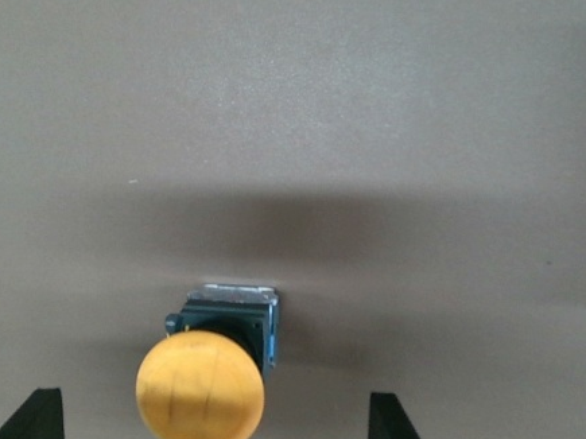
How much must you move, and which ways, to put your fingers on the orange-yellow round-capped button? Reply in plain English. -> Roughly 0.5 centimetres to the left, 1.2 centimetres up and 1.1 centimetres back.
